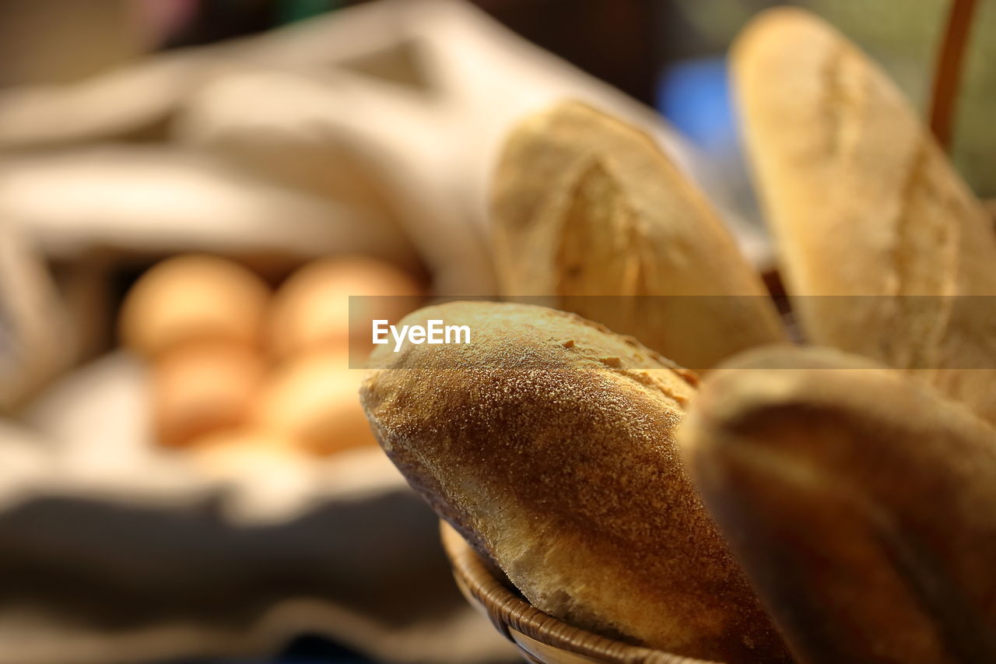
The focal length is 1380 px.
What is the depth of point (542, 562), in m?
0.363
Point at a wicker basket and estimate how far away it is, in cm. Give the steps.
Pixel: (536, 622)
Opposite edges: (442, 544), (707, 662)
Size in the image = sqrt((707 - 442)^2 + (662 - 544)^2) = 290 px
Real size ≈ 7.7 cm
Depth = focal length * real size / size in the image = 1380 * 7.7 / 290 = 36.6 cm
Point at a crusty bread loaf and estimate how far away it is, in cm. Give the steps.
Pixel: (622, 240)
Opposite edges: (505, 148), (764, 343)
Size in the image = sqrt((764 - 505)^2 + (343 - 148)^2) = 324 px
Real size ≈ 11.1 cm
Depth = focal length * real size / size in the image = 1380 * 11.1 / 324 = 47.3 cm
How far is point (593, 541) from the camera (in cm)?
36.1
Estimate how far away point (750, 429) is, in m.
0.290
